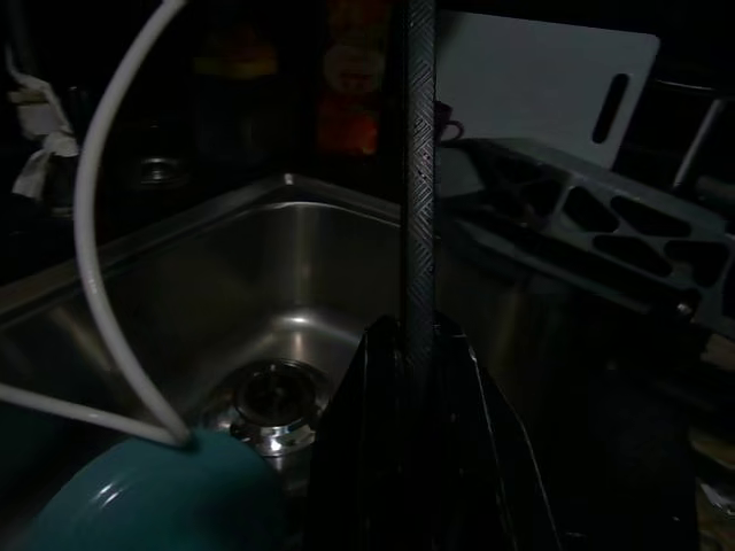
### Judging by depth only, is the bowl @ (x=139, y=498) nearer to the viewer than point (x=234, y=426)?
Yes

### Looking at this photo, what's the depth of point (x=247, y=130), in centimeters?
Close to 53.0 centimeters.

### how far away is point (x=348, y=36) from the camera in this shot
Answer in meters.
Close to 0.561 meters.

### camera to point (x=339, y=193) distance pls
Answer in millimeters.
Close to 537 millimeters.

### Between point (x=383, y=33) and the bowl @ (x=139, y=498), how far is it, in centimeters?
Approximately 55.0 centimeters.

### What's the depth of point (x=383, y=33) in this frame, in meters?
Somewhere near 0.565 meters.

